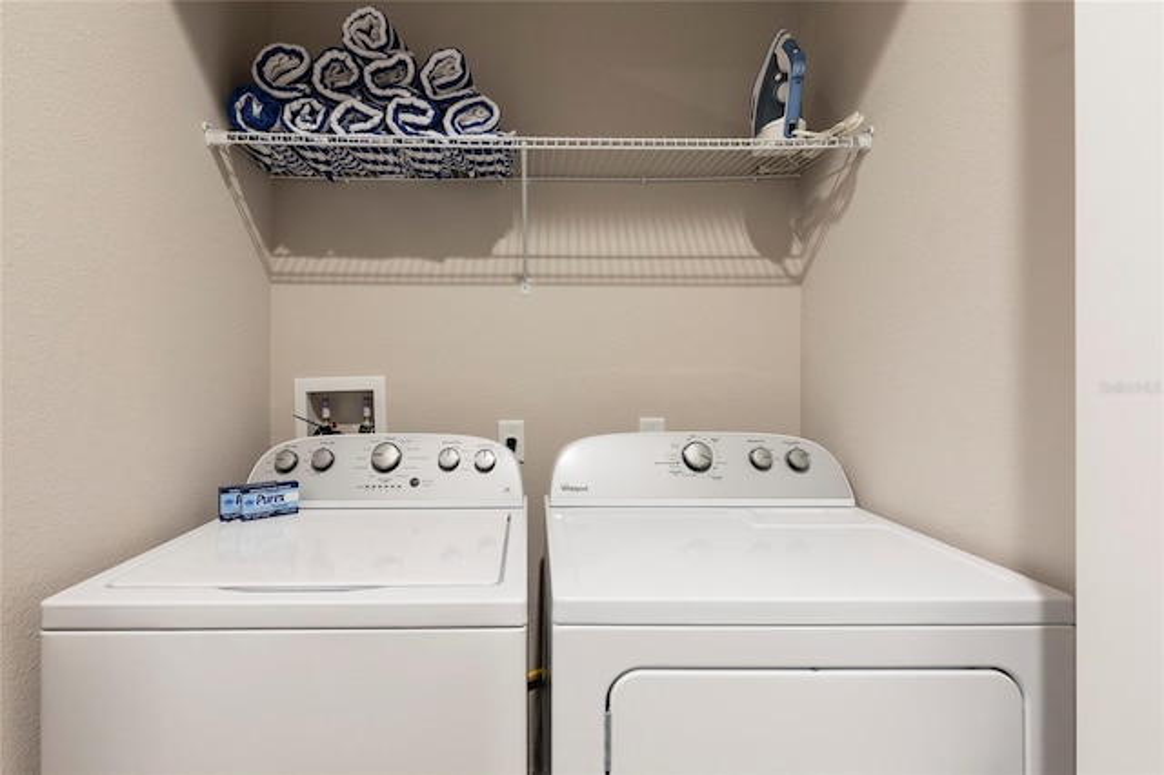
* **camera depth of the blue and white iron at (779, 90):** 173cm
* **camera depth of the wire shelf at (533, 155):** 191cm
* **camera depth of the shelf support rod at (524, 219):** 189cm
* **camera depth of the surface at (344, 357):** 200cm
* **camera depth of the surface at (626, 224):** 202cm
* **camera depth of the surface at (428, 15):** 199cm
